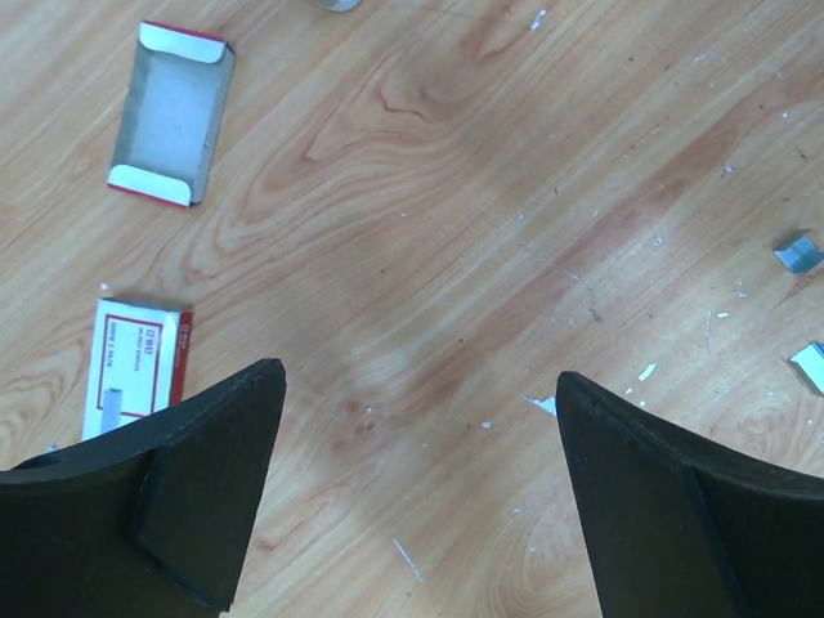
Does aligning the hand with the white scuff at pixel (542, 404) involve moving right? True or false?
True
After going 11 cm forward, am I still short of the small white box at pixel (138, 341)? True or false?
False
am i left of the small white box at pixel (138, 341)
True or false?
False
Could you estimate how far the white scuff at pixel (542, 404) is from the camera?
21.4 cm
